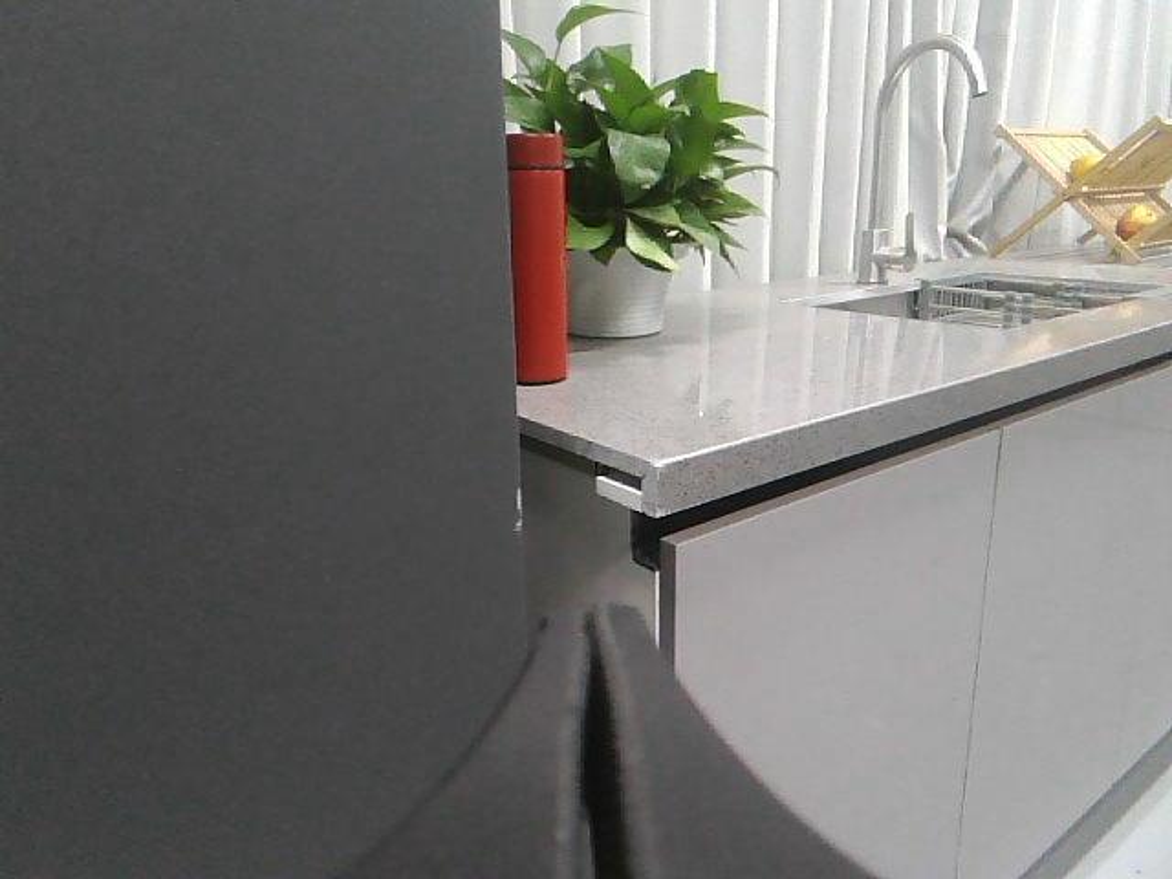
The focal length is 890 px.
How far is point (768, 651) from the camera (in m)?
0.768
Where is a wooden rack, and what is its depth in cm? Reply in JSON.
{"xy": [1099, 174], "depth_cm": 197.1}
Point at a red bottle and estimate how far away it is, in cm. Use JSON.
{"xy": [539, 257], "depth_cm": 85.4}
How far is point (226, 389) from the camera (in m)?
0.404
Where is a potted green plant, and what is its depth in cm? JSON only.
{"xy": [632, 174], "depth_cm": 96.9}
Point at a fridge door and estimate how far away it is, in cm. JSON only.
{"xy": [257, 422], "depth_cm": 41.7}
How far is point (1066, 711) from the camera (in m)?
1.224
